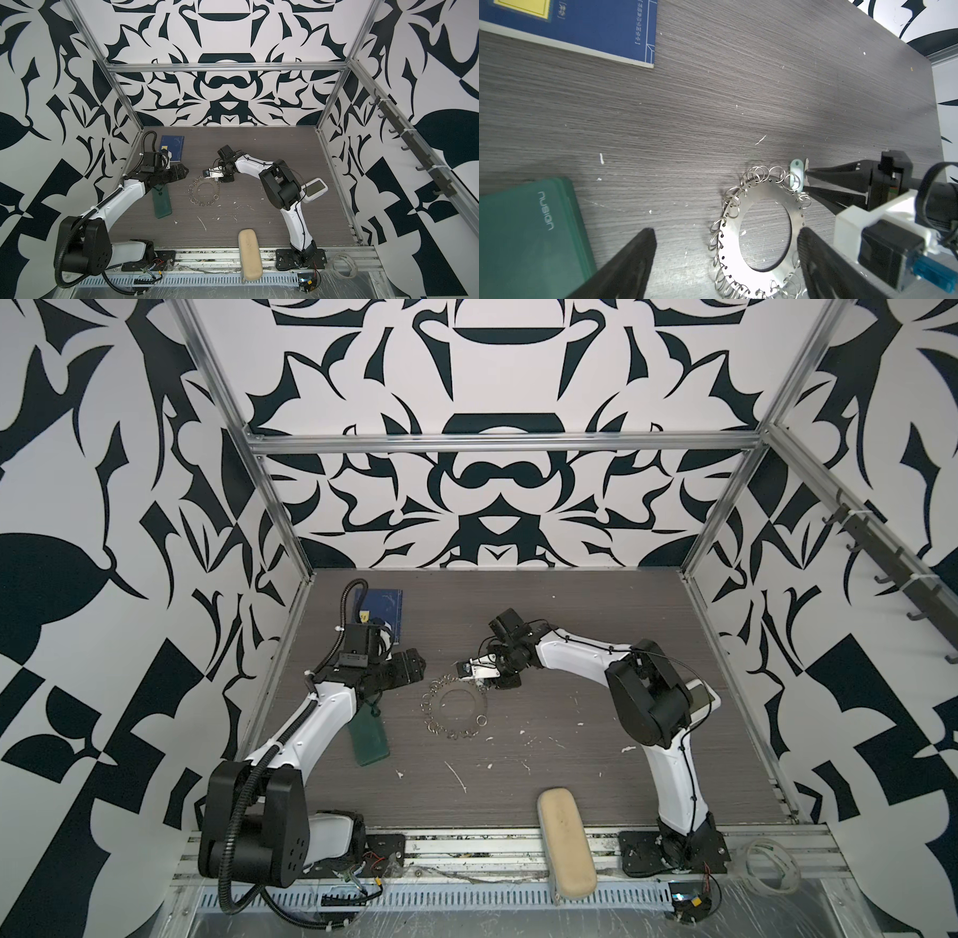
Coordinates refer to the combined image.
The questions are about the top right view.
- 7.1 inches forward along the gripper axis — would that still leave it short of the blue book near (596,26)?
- No
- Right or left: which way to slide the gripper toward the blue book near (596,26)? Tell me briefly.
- Looks like left.
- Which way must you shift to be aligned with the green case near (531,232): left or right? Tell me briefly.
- Confirmed: left.
